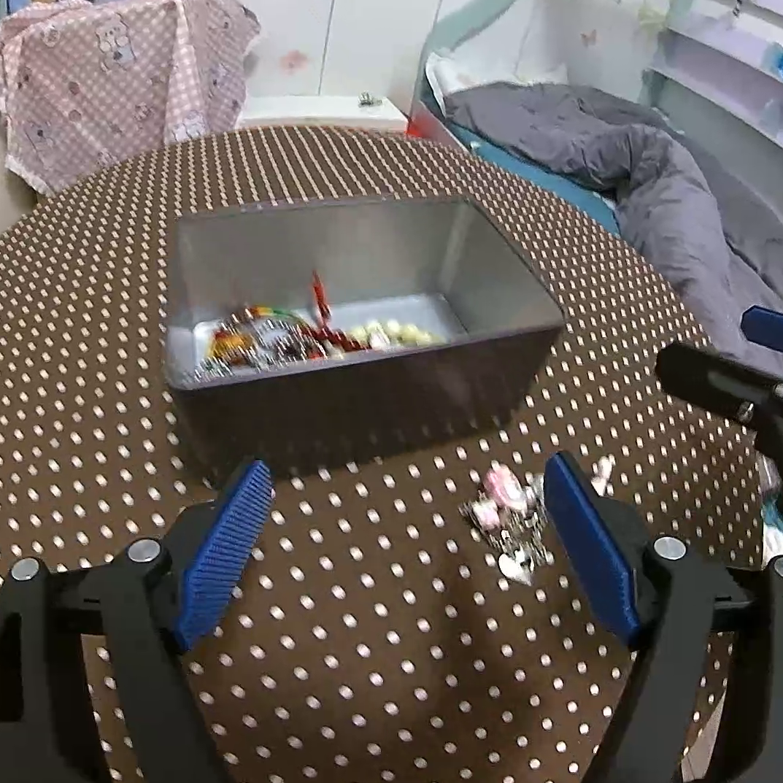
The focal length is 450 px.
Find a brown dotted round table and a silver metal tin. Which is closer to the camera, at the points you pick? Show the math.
Brown dotted round table: at (39, 359), depth ≈ 17.9 cm
Silver metal tin: at (506, 345), depth ≈ 15.6 cm
Depths: 15.6 < 17.9
Closer to the camera: silver metal tin
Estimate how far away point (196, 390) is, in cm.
11.7
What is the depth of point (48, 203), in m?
0.274
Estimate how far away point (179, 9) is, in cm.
62.9
